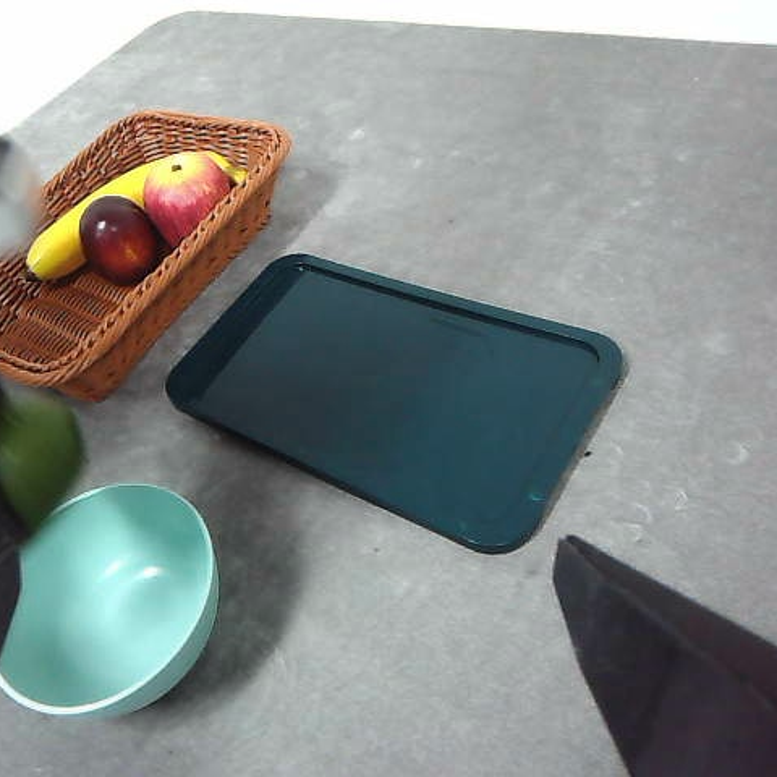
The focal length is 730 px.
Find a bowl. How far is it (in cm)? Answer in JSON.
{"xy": [114, 601], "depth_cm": 41.0}
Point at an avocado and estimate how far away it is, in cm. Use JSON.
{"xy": [33, 462], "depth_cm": 29.4}
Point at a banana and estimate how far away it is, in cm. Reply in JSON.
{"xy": [72, 235], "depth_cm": 58.2}
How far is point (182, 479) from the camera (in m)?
0.463
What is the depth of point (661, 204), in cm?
51.7
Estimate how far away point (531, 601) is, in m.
0.360
